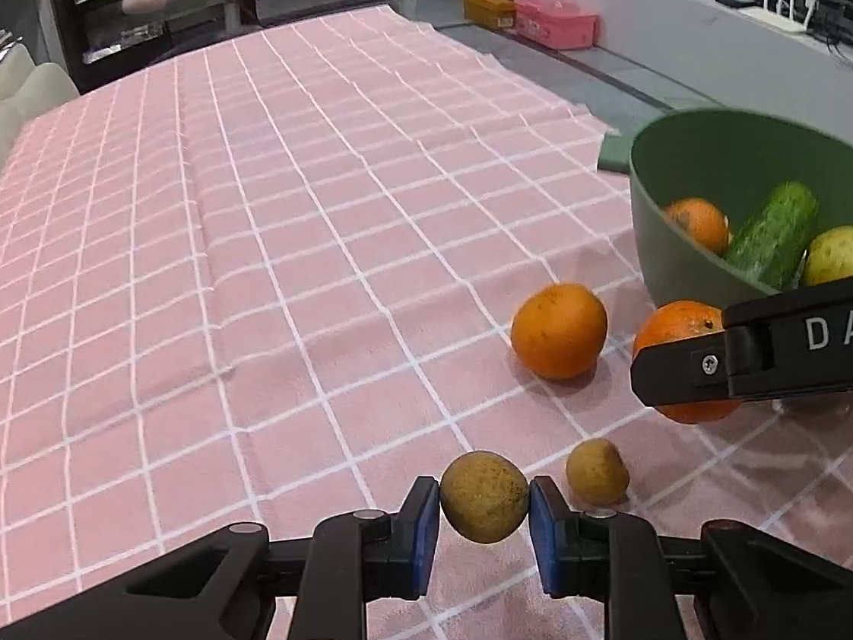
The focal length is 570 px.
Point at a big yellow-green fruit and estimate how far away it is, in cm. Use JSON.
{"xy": [848, 251], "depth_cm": 25.1}
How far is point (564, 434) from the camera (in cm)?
24.3
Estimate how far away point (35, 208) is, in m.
0.397
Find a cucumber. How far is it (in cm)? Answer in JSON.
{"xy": [768, 247], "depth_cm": 26.0}
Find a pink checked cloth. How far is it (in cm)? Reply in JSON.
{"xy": [244, 282], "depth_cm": 31.1}
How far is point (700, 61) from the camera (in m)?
1.540
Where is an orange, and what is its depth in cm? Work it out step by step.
Location: (556, 333)
Edges: (510, 331), (606, 331)
Apparent size = 606 - 510 = 96 px
Real size ≈ 4.3 cm
Distance = focal length * real size / apparent size = 570 * 4.3 / 96 = 25.5 cm
